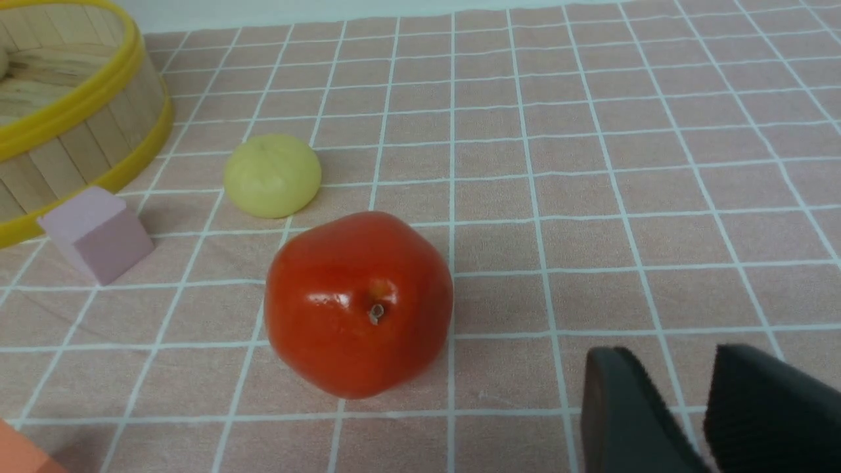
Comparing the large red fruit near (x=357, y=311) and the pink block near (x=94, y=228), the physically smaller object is the pink block.
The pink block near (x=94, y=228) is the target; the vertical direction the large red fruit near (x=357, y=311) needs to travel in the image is up.
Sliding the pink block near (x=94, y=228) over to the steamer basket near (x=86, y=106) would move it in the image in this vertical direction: up.
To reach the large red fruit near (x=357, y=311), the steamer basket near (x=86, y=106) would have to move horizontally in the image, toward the right.
